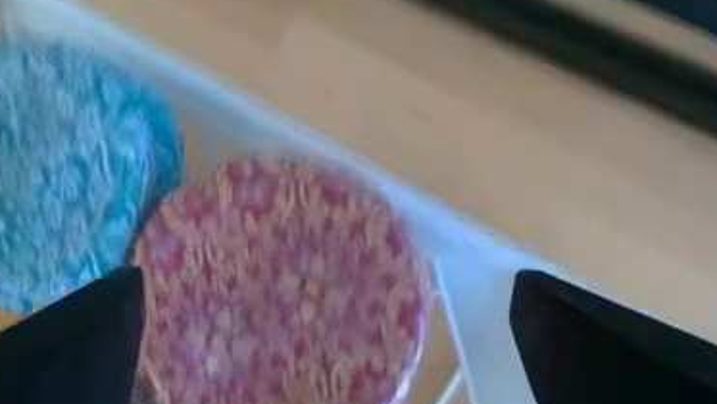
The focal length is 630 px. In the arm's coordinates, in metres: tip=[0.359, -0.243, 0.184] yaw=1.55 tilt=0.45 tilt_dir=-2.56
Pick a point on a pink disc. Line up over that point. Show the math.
Pink disc: at (283, 306)
Where the gripper would land: (346, 291)
Error right in the picture ≈ -0.013 m
Error up in the picture ≈ -0.003 m
Picture right, in the arm's axes = (cos(yaw), sin(yaw)) = (cos(1.55), sin(1.55)) = (0.021, 1.000)
Picture up, in the arm's axes = (-sin(yaw), cos(yaw)) = (-1.000, 0.021)
Move = error right * picture right + error up * picture up = -0.013 * (0.021, 1.000) + (-0.003) * (-1.000, 0.021) = (0.003, -0.013) m
Goal = tip + move = (0.359, -0.243) + (0.003, -0.013) = (0.362, -0.256) m
Length of the move = sqrt(0.003^2 + (-0.013)^2) = 0.013 m
Lined up already (within 0.02 m)? 0.013 < 0.02, so yes
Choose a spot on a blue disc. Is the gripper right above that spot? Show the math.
Blue disc: at (41, 179)
Where the gripper would land: (346, 291)
Error right in the picture ≈ -0.065 m
Error up in the picture ≈ 0.022 m
Picture right, in the arm's axes = (cos(yaw), sin(yaw)) = (cos(1.55), sin(1.55)) = (0.021, 1.000)
Picture up, in the arm's axes = (-sin(yaw), cos(yaw)) = (-1.000, 0.021)
Move = error right * picture right + error up * picture up = -0.065 * (0.021, 1.000) + 0.022 * (-1.000, 0.021) = (-0.023, -0.065) m
Goal = tip + move = (0.359, -0.243) + (-0.023, -0.065) = (0.336, -0.308) m
Length of the move = sqrt((-0.023)^2 + (-0.065)^2) = 0.069 m
Lined up (within 0.02 m)? 0.069 >= 0.02, so no
